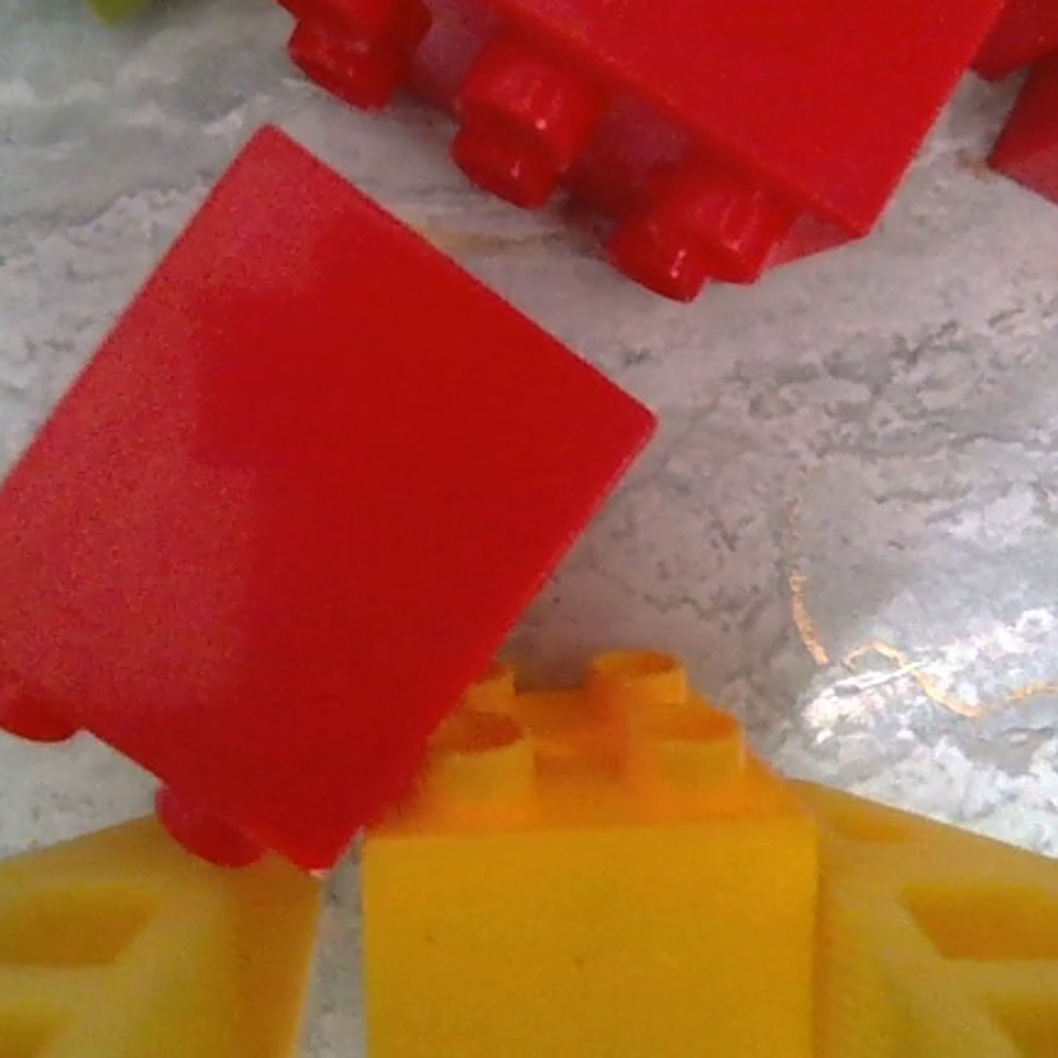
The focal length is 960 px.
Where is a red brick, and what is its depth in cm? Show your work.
Position in the image: (287, 521)
Opposite edges: (121, 752), (466, 272)
Apparent size = sqrt((466 - 121)**2 + (752 - 272)**2) = 591 px
Physical size ~ 3.8 cm
Depth = focal length * physical size / apparent size = 960 * 3.8 / 591 = 6.2 cm
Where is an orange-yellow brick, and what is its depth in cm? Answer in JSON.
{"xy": [580, 888], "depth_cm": 6.5}
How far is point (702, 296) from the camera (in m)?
0.094
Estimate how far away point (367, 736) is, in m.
0.063
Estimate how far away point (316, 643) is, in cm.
6.2
